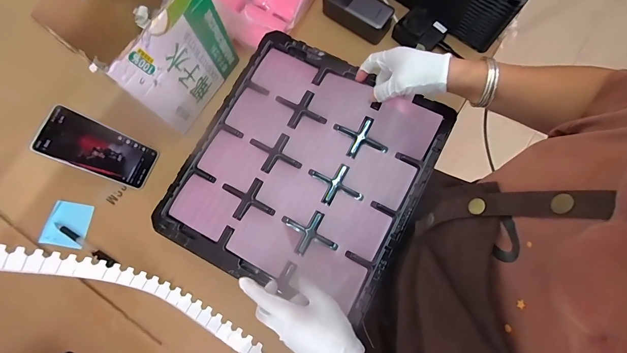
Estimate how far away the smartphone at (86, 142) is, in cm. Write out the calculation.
Opposite edges: (42, 125), (148, 174)
Real size across the view: about 19.0 cm
Size in pixels = sqrt((148 - 42)^2 + (174 - 125)^2) = 117 px
Focal length: about 320 px
Distance from the camera = focal length * real size / size in pixels = 320 * 19.0 / 117 = 52.0 cm
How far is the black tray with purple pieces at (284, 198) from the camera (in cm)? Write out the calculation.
Opposite edges: (339, 58), (236, 278)
Real size across the view: about 36.4 cm
Size in pixels = sqrt((339 - 236)^2 + (278 - 58)^2) = 243 px
Distance from the camera = focal length * real size / size in pixels = 320 * 36.4 / 243 = 47.9 cm
